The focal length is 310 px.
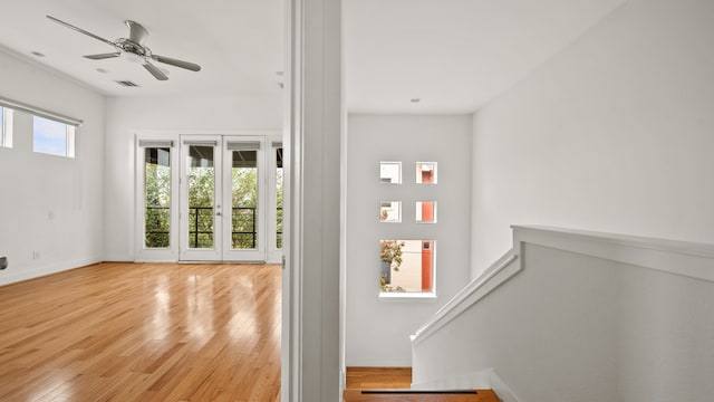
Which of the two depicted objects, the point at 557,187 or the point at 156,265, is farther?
the point at 156,265

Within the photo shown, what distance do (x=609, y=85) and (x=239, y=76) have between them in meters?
4.20

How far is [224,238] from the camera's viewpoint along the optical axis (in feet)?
17.5

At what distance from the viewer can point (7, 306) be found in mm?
3051

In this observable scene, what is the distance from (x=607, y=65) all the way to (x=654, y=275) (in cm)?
202

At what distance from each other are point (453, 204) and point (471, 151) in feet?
2.98

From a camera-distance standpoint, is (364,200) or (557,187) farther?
(364,200)

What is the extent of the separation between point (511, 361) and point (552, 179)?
205 centimetres

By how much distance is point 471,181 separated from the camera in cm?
508

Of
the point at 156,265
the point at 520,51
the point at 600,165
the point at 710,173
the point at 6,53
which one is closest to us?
the point at 710,173

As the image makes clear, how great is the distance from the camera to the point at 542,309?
1338 mm

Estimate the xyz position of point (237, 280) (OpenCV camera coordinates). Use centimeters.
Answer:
(-162, 108, 423)

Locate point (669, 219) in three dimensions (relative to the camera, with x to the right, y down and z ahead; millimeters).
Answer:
(1821, 107, 1827)

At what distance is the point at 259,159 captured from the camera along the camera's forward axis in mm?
5375

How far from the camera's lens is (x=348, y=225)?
5.11 m

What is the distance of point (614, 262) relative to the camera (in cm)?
105

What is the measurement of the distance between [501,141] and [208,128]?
460 cm

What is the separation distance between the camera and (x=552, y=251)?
1290mm

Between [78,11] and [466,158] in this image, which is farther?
[466,158]

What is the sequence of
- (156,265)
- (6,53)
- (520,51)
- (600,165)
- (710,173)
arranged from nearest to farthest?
(710,173)
(600,165)
(520,51)
(6,53)
(156,265)

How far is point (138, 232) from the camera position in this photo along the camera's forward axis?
5297 mm

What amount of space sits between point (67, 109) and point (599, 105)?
6464 mm

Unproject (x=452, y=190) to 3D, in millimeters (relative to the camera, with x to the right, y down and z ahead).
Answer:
(1549, -172, 5098)
